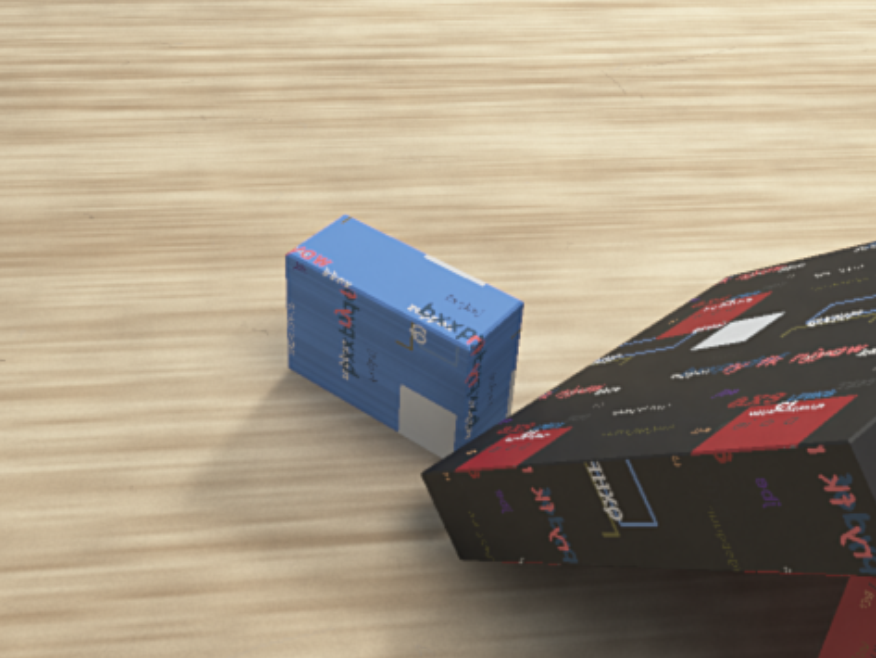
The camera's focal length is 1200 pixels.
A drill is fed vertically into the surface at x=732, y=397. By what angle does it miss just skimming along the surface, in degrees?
48°

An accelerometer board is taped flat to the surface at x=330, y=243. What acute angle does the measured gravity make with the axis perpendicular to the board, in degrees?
0°

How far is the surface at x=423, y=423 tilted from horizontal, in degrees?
90°

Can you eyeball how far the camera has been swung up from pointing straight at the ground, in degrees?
50°

